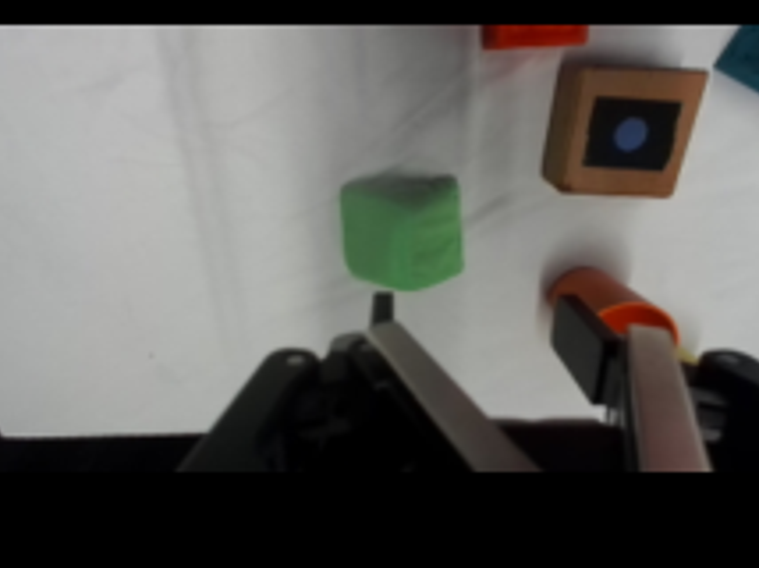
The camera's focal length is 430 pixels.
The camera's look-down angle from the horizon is 63°.
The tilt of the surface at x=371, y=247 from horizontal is 39°.
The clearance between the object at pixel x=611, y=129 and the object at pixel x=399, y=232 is 0.065 meters.
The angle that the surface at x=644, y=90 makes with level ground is 1°.
